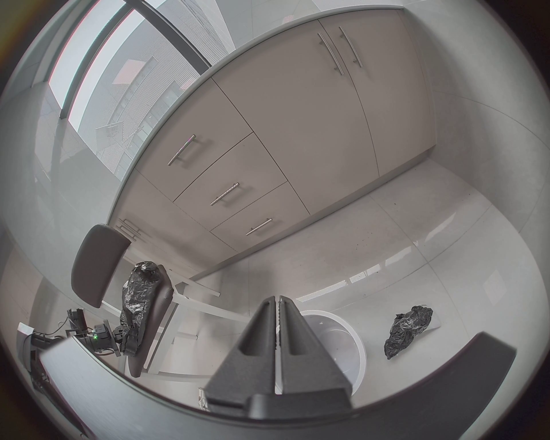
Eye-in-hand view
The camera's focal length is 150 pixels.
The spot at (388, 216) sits 22.3 in from the camera.
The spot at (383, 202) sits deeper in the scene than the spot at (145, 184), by 5.2 in.
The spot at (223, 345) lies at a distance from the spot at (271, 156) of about 36.3 in.
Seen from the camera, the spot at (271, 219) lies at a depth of 26.6 in.
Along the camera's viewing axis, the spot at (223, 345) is 23.9 in out.
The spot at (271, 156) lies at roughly 19.6 in from the camera.
